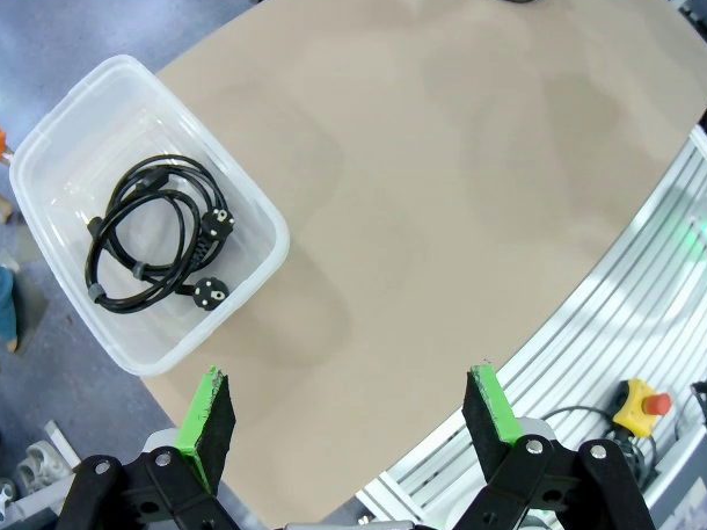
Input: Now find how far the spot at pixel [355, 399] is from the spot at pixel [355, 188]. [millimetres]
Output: 246 millimetres
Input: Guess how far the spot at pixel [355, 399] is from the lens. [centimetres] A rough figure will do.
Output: 46 centimetres
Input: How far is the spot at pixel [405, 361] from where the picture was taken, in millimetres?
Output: 468 millimetres
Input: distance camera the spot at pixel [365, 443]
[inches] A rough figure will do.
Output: 18 inches
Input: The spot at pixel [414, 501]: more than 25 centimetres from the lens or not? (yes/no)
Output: Yes
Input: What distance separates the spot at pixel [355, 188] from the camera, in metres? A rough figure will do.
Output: 0.50 metres
